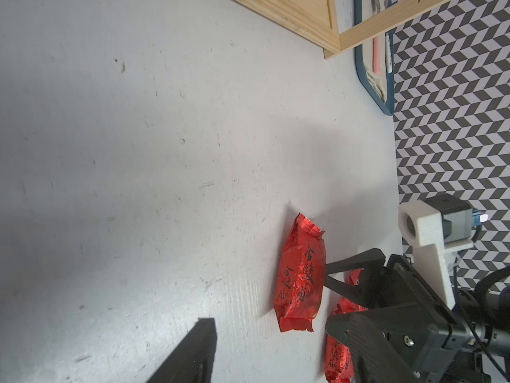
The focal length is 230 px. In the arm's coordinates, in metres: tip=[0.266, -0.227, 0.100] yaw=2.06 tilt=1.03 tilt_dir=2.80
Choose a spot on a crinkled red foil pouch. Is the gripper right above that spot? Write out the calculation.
Crinkled red foil pouch: pixel (301, 275)
Where the gripper would land: (172, 290)
Gap right in the image: about 0.113 m
Gap up in the image: about -0.005 m (measured in the arm's xy plane; from this camera angle, the point appears above the landing spot)
Image right, in the arm's axes = (cos(yaw), sin(yaw)) = (cos(2.06), sin(2.06)) = (-0.470, 0.883)
Image up, in the arm's axes = (-sin(yaw), cos(yaw)) = (-0.883, -0.470)
Move = gap right * image right + gap up * image up = 0.113 * (-0.470, 0.883) + (-0.005) * (-0.883, -0.470) = (-0.049, 0.102) m
Target = tip + move = (0.266, -0.227) + (-0.049, 0.102) = (0.217, -0.125) m
Length of the move = sqrt((-0.049)^2 + 0.102^2) = 0.113 m
Lined up (within 0.02 m)? 0.113 >= 0.02, so no
